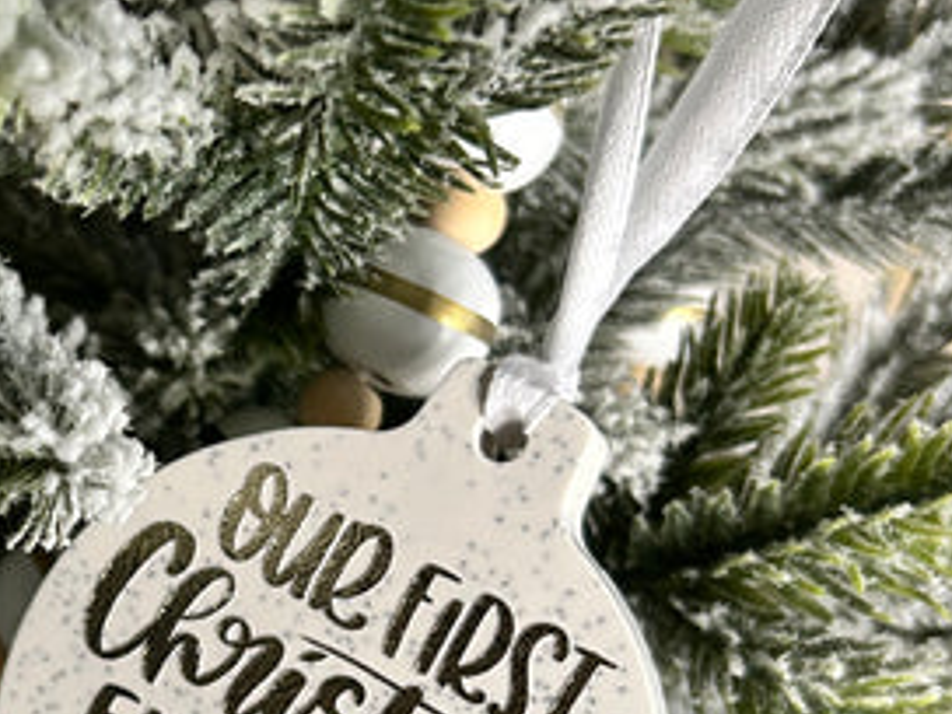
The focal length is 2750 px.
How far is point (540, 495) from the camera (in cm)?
31.3
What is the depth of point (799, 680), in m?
0.324
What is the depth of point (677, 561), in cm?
33.6
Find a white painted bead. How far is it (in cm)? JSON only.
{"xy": [414, 313], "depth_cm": 32.7}
